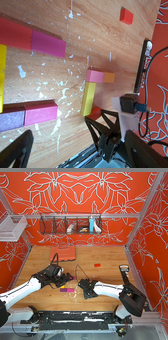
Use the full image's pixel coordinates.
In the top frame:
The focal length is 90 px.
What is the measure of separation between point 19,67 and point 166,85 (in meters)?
0.721

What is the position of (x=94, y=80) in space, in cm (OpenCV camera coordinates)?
(2.8, -1.0, 25.4)

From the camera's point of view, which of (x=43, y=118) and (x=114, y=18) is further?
(x=114, y=18)

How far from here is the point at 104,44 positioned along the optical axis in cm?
27.4

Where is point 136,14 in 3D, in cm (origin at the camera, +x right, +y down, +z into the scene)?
(20.1, -25.0, 36.8)

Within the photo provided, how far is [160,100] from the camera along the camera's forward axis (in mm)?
596

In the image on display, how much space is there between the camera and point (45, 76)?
0.176 meters

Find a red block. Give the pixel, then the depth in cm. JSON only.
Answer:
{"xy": [1, 33], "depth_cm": 11.0}

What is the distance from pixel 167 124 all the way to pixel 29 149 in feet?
2.413

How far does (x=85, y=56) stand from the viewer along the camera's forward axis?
235mm

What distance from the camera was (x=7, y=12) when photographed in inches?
4.69

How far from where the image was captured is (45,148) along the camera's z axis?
0.210 metres

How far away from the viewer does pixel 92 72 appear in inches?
9.55

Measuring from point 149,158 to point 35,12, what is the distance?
208 mm

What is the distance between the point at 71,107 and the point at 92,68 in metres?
0.114

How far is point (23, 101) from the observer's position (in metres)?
0.158

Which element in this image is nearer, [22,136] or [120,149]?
[22,136]

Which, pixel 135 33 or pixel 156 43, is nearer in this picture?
pixel 135 33
